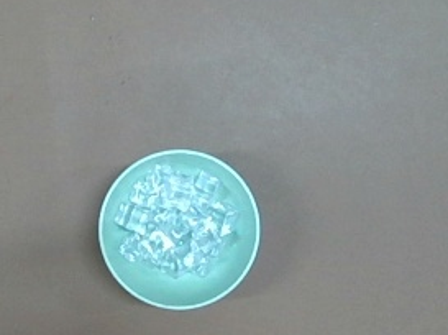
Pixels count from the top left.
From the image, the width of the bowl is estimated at 13.7 centimeters.
